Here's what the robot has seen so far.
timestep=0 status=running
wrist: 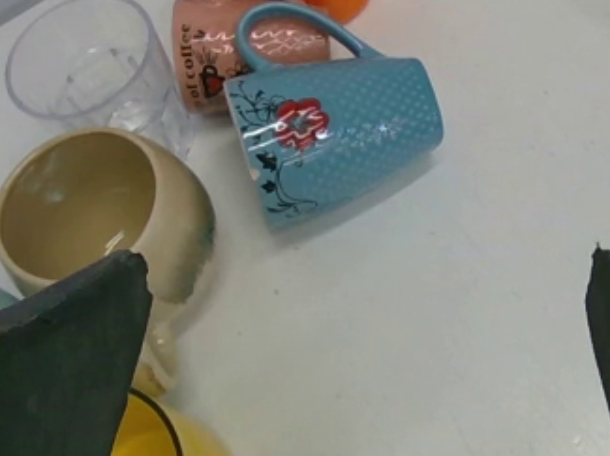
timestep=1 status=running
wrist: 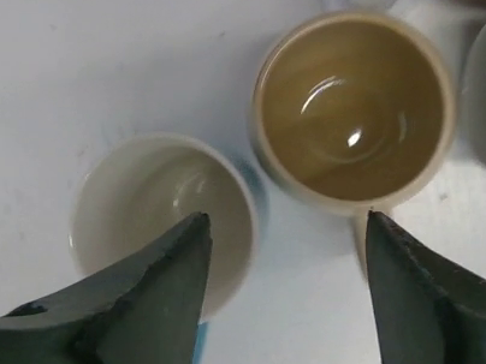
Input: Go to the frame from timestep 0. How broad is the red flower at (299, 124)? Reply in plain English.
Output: Roughly 0.025 metres.
